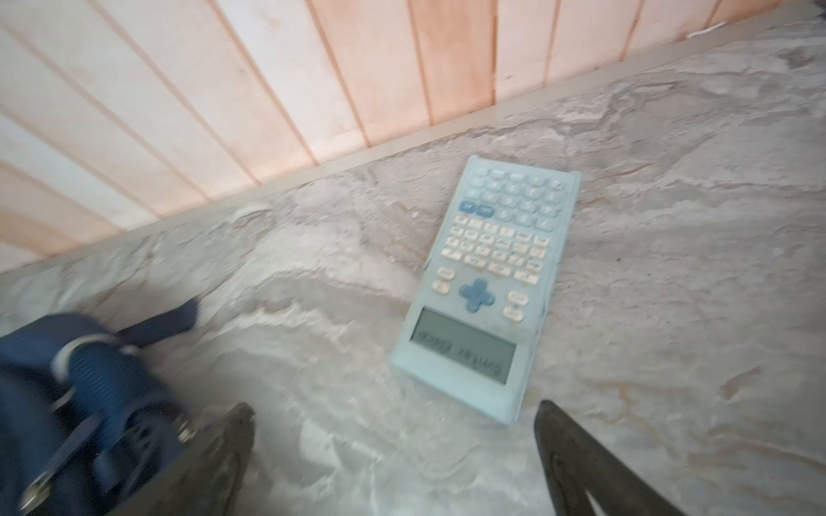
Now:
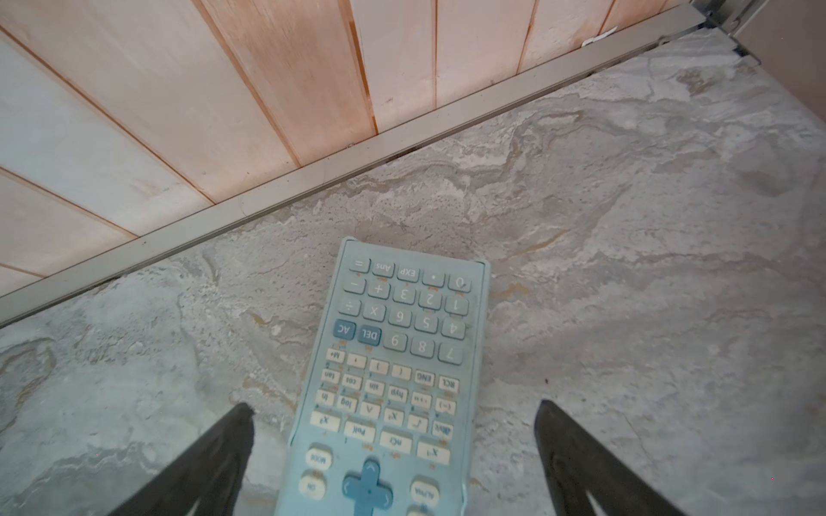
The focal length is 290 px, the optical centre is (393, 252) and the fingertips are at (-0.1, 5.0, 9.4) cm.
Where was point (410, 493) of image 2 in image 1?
[507, 297]
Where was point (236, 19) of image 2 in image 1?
[426, 13]
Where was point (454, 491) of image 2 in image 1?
[539, 300]
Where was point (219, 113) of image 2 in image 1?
[395, 77]
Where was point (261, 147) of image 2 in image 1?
[412, 106]
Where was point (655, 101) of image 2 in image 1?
[751, 73]
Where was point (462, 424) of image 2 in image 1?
[548, 264]
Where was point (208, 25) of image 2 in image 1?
[410, 16]
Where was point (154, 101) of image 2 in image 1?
[364, 66]
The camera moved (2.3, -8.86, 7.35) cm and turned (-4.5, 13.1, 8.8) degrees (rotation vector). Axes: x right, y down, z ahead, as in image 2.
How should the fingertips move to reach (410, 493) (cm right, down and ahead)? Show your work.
Same point in image 1: (507, 297)
Lens distortion: small
Corrected for the turn = (507, 297) rotated by (4.5, -13.1, -8.8) degrees = (439, 260)
Shift in y = 260 - 493 = -233 px
Pixels from centre = 260 - 252 = 8 px
Depth = (focal length · move down - pixels from centre · move ahead) / shift = (290 · (-8.86) - 8 · 7.35) / (-233) = (-2569.4 - 58.8) / (-233) = -2628.2 / (-233) = 11.3 cm
Right of the camera ≈ 0.7 cm
Down from the camera ≈ 8.9 cm
Offset = (right, down, depth) - fingertips = (0.7, 8.9, 11.3) - (-0.1, 5.0, 9.4) = (0.8, 3.9, 1.9) cm
Between the fingers? no
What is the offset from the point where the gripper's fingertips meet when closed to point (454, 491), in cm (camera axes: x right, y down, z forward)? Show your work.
Same point in image 1: (539, 300)
Lens distortion: small
Corrected for the turn = (539, 300) rotated by (4.5, -13.1, -8.8) degrees = (466, 258)
Shift in y = 258 - 491 = -233 px
Pixels from centre = 258 - 252 = 6 px
Depth = (focal length · move down - pixels from centre · move ahead) / shift = (290 · (-8.86) - 6 · 7.35) / (-233) = (-2569.4 - 44.1) / (-233) = -2613.5 / (-233) = 11.2 cm
Right of the camera ≈ 2.4 cm
Down from the camera ≈ 8.7 cm
Offset = (right, down, depth) - fingertips = (2.4, 8.7, 11.2) - (-0.1, 5.0, 9.4) = (2.5, 3.7, 1.8) cm
Between the fingers? no
